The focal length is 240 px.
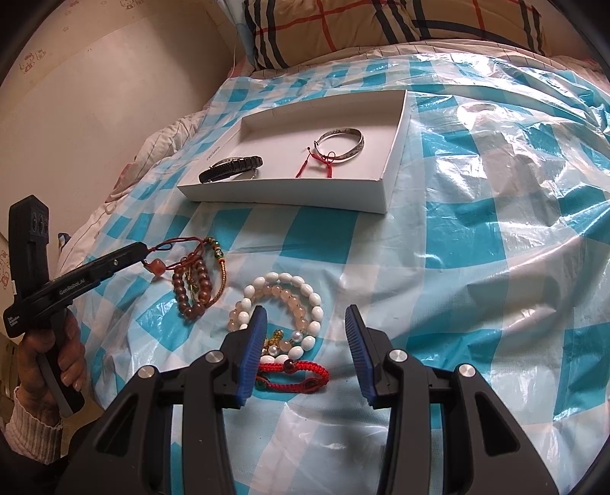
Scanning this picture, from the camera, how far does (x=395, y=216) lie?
170 mm

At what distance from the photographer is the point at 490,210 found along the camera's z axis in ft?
0.42

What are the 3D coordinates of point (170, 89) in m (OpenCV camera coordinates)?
(-0.577, -0.706, 0.680)

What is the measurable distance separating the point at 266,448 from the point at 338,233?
156 mm

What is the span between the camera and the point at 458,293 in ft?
0.34

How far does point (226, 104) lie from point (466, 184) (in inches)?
29.32

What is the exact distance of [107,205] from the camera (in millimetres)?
489

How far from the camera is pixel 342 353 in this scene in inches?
4.98

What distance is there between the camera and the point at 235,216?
245 millimetres

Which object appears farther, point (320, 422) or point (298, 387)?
point (298, 387)

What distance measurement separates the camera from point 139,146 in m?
0.65

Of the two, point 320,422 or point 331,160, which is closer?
point 320,422

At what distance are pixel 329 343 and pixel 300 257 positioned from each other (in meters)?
0.07

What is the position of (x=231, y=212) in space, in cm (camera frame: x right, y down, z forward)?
(-8.4, -4.8, 25.3)

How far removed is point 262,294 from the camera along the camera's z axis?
173mm

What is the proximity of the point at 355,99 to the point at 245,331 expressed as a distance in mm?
301

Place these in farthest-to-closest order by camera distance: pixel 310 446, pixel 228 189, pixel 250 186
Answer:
pixel 228 189
pixel 250 186
pixel 310 446
